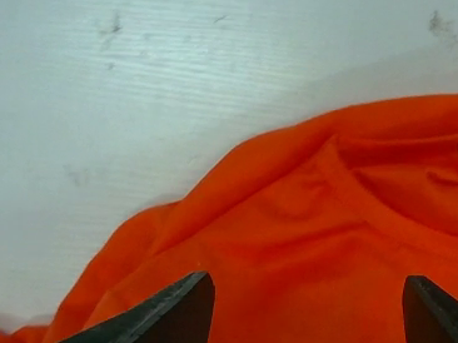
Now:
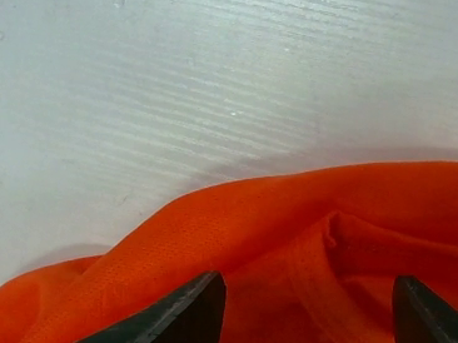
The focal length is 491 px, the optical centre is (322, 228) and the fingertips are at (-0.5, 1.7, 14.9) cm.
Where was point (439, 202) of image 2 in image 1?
[392, 118]
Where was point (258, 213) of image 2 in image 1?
[284, 146]
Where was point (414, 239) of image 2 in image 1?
[384, 141]
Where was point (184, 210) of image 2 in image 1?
[237, 155]
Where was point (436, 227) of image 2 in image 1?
[392, 133]
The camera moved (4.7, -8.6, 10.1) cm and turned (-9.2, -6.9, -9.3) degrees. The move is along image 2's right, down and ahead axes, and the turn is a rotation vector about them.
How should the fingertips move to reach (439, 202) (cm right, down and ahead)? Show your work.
Match in image 1: (392, 118)
Lens distortion: small
With the camera's turn undone = (392, 118) rotated by (9.2, 6.9, 9.3) degrees = (484, 46)
Shift in y = 46 - 202 = -156 px
Pixels from centre = 46 - 228 = -182 px
Depth = (focal length * move down - pixels from centre * move ahead) / shift = (491 * (-8.6) - (-182) * 10.1) / (-156) = (-4222.6 - (-1838.2)) / (-156) = -2384.4 / (-156) = 15.3 cm
Right of the camera = (x - centre x) * depth / focal length = (439 - 322) * 15.3 / 491 = 3.6 cm
Down from the camera = (y - centre y) * depth / focal length = (202 - 228) * 15.3 / 491 = -0.8 cm
Offset = (right, down, depth) - fingertips = (3.6, -0.8, 15.3) - (-0.5, 1.7, 14.9) = (4.1, -2.5, 0.4) cm
Between the fingers? no
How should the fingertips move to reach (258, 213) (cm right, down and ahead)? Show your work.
Match in image 1: (284, 146)
Lens distortion: small
With the camera's turn undone = (284, 146) rotated by (9.2, 6.9, 9.3) degrees = (364, 62)
Shift in y = 62 - 213 = -151 px
Pixels from centre = 62 - 228 = -166 px
Depth = (focal length * move down - pixels from centre * move ahead) / shift = (491 * (-8.6) - (-166) * 10.1) / (-151) = (-4222.6 - (-1676.6)) / (-151) = -2546 / (-151) = 16.9 cm
Right of the camera = (x - centre x) * depth / focal length = (258 - 322) * 16.9 / 491 = -2.2 cm
Down from the camera = (y - centre y) * depth / focal length = (213 - 228) * 16.9 / 491 = -0.5 cm
Offset = (right, down, depth) - fingertips = (-2.2, -0.5, 16.9) - (-0.5, 1.7, 14.9) = (-1.7, -2.2, 2.0) cm
Between the fingers? no
